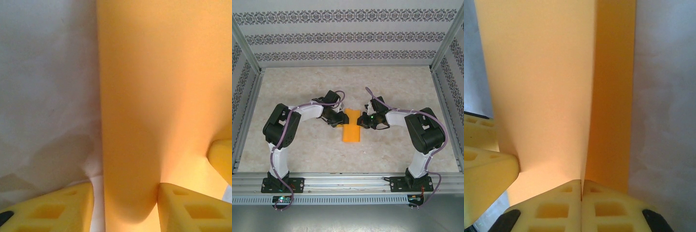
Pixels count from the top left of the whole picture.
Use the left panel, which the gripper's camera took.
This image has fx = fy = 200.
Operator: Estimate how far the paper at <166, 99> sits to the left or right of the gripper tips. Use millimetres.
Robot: Right by 20 millimetres
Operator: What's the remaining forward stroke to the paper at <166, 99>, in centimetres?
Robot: 2.0 centimetres
